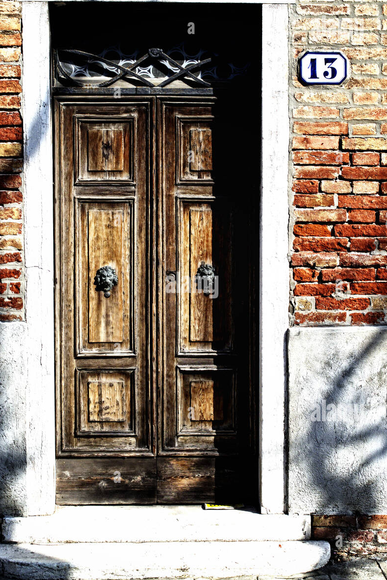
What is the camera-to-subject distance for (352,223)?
3402mm

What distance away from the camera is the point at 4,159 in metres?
3.36

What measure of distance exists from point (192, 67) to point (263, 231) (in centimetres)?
114

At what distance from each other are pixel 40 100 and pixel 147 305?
53.6 inches

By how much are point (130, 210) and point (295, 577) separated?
2.35 m

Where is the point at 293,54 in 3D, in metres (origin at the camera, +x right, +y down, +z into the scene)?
(0.58, -1.37, 3.38)

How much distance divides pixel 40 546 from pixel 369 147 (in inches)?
119

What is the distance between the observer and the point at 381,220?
341 cm

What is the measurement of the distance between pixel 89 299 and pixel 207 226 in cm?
88

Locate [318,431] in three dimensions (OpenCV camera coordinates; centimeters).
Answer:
(74, 84, 335)

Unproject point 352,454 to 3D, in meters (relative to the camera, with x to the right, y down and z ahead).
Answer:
(0.94, 0.98, 3.36)

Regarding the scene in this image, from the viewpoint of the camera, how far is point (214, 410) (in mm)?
3636

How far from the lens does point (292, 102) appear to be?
3.39 m

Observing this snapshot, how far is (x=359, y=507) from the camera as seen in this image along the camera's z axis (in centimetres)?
336

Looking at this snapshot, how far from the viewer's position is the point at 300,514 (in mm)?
3353

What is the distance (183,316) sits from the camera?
3.63 meters

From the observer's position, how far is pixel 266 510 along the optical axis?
11.1ft

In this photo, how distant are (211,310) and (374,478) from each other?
4.61 ft
